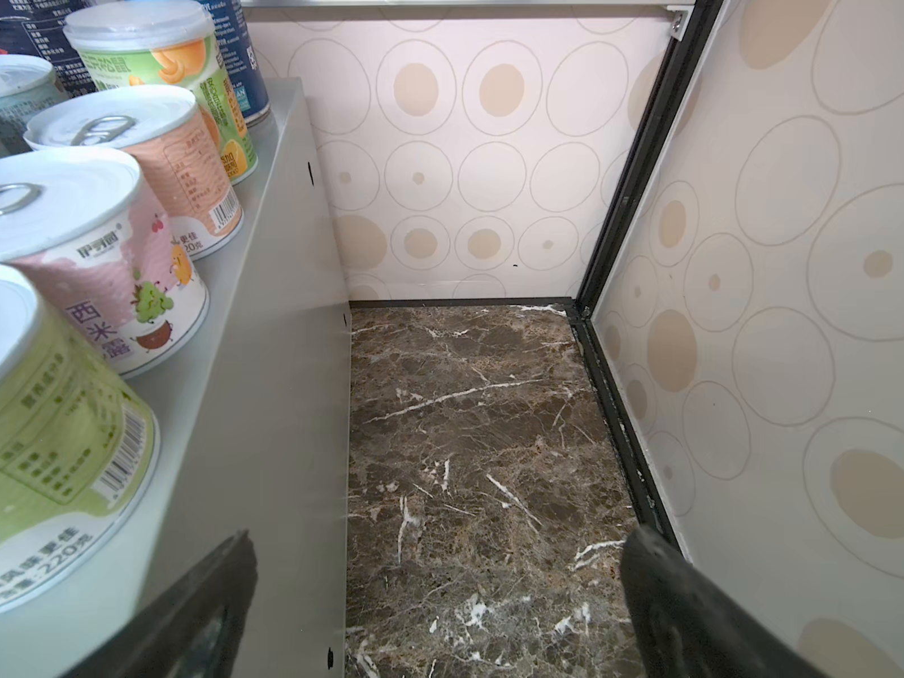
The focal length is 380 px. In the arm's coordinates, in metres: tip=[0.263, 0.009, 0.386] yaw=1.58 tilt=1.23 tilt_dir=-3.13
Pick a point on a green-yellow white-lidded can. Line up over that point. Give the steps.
Green-yellow white-lidded can: at (28, 436)
Spot straight below the gripper: below the picture
Error right in the picture ≈ -0.103 m
Error up in the picture ≈ 0.021 m
Picture right, in the arm's axes = (cos(yaw), sin(yaw)) = (cos(1.58), sin(1.58)) = (-0.009, 1.000)
Picture up, in the arm's axes = (-sin(yaw), cos(yaw)) = (-1.000, -0.009)
Move = error right × picture right + error up × picture up = -0.103 × (-0.009, 1.000) + 0.021 × (-1.000, -0.009) = (-0.020, -0.103) m
Target = tip + move = (0.263, 0.009) + (-0.020, -0.103) = (0.243, -0.094) m
Length of the move = √((-0.020)² + (-0.103)²) = 0.105 m
Lined up already (within 0.02 m)? 0.105 ≥ 0.02, so no
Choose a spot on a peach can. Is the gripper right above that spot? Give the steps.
Peach can: at (148, 121)
Spot straight below the gripper: below the picture
Error right in the picture ≈ -0.140 m
Error up in the picture ≈ 0.172 m
Picture right, in the arm's axes = (cos(yaw), sin(yaw)) = (cos(1.58), sin(1.58)) = (-0.009, 1.000)
Picture up, in the arm's axes = (-sin(yaw), cos(yaw)) = (-1.000, -0.009)
Move = error right × picture right + error up × picture up = -0.140 × (-0.009, 1.000) + 0.172 × (-1.000, -0.009) = (-0.171, -0.142) m
Target = tip + move = (0.263, 0.009) + (-0.171, -0.142) = (0.092, -0.133) m
Length of the move = √((-0.171)² + (-0.142)²) = 0.222 m
Lined up (within 0.02 m)? 0.222 ≥ 0.02, so no
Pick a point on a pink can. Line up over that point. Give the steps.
Pink can: at (62, 213)
Spot straight below the gripper: below the picture
Error right in the picture ≈ -0.130 m
Error up in the picture ≈ 0.092 m
Picture right, in the arm's axes = (cos(yaw), sin(yaw)) = (cos(1.58), sin(1.58)) = (-0.009, 1.000)
Picture up, in the arm's axes = (-sin(yaw), cos(yaw)) = (-1.000, -0.009)
Move = error right × picture right + error up × picture up = -0.130 × (-0.009, 1.000) + 0.092 × (-1.000, -0.009) = (-0.091, -0.131) m
Target = tip + move = (0.263, 0.009) + (-0.091, -0.131) = (0.172, -0.122) m
Length of the move = √((-0.091)² + (-0.131)²) = 0.160 m
Lined up already (within 0.02 m)? 0.160 ≥ 0.02, so no
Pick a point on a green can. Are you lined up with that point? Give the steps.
Green can: at (141, 43)
Spot straight below the gripper: below the picture
Error right in the picture ≈ -0.157 m
Error up in the picture ≈ 0.217 m
Picture right, in the arm's axes = (cos(yaw), sin(yaw)) = (cos(1.58), sin(1.58)) = (-0.009, 1.000)
Picture up, in the arm's axes = (-sin(yaw), cos(yaw)) = (-1.000, -0.009)
Move = error right × picture right + error up × picture up = -0.157 × (-0.009, 1.000) + 0.217 × (-1.000, -0.009) = (-0.216, -0.159) m
Target = tip + move = (0.263, 0.009) + (-0.216, -0.159) = (0.047, -0.150) m
Length of the move = √((-0.216)² + (-0.159)²) = 0.268 m
Lined up (within 0.02 m)? 0.268 ≥ 0.02, so no
